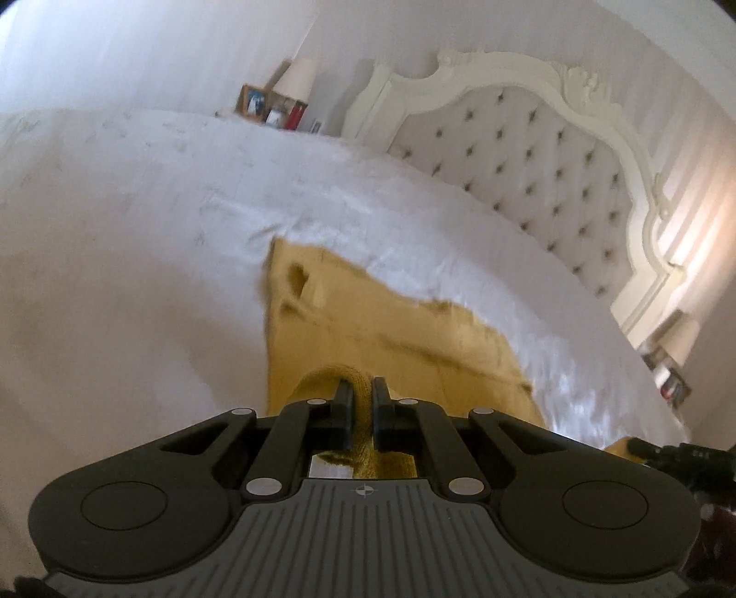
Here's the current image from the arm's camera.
Of the point at x=432, y=243 and the point at x=383, y=169, the more distant from the viewpoint is the point at x=383, y=169.
From the lens, the point at x=175, y=106 is about 117 cm away.
Seen from the camera, the point at x=557, y=87 lies at a depth of 108 cm.
